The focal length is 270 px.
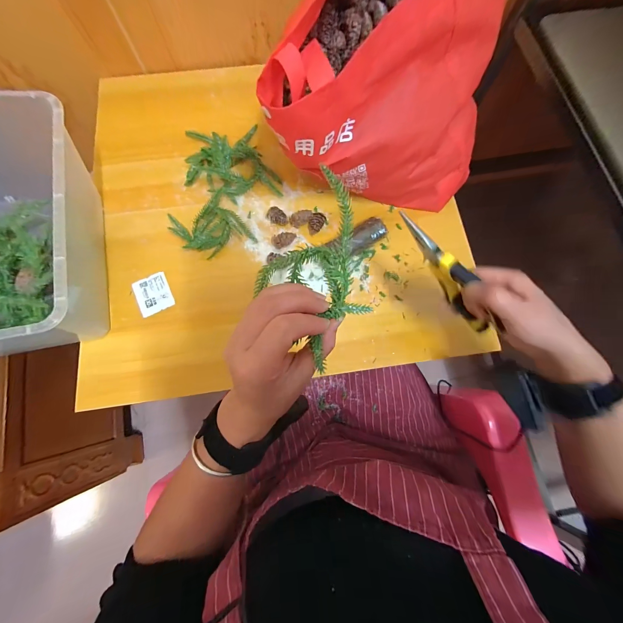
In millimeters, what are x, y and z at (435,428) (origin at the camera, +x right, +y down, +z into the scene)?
(191, 179, 417)

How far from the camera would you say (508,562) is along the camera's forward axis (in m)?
0.178

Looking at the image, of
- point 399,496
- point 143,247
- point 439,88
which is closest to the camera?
point 399,496

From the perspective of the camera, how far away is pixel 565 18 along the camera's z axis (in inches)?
24.02

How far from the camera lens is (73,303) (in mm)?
392

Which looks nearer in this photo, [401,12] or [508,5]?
[401,12]

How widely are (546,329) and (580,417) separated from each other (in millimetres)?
91

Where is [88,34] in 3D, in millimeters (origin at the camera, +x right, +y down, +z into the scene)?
(-377, -469, 461)

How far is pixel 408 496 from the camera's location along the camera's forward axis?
0.233m

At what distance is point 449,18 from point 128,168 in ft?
1.623

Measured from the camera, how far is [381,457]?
392mm

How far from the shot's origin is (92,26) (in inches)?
17.84

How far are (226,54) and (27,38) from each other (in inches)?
12.51

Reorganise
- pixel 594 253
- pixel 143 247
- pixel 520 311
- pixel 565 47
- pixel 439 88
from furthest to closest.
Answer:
pixel 565 47 > pixel 594 253 > pixel 143 247 > pixel 439 88 > pixel 520 311

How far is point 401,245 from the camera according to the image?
0.433 m

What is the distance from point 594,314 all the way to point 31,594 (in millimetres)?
1877

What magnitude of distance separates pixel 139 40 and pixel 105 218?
1.083 ft

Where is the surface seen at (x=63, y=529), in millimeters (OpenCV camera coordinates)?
(-960, 841, 1052)

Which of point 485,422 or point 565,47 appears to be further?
point 565,47

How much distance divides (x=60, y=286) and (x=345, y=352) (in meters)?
0.334

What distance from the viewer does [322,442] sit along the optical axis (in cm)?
41.5

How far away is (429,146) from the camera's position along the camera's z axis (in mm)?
363

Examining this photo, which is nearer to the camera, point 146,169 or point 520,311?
point 520,311
